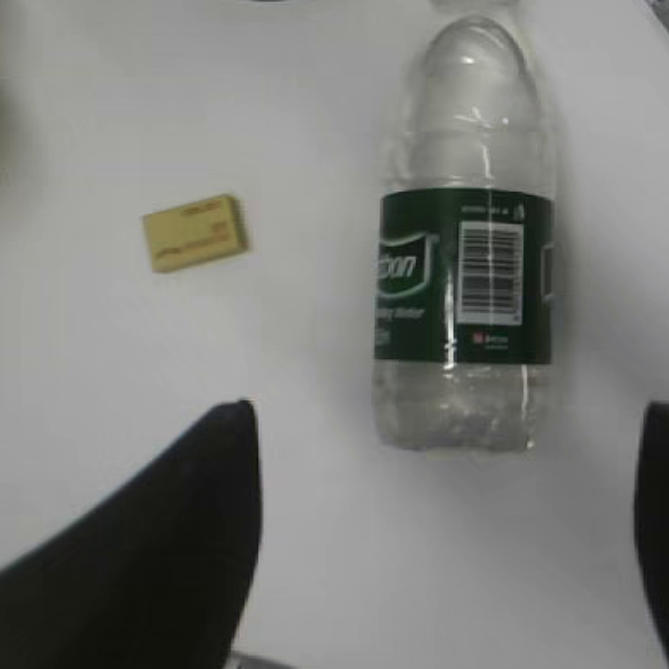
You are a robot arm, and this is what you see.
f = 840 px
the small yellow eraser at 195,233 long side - 3.4cm
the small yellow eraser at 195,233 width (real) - 2.1cm
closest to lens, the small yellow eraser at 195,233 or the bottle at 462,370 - The bottle
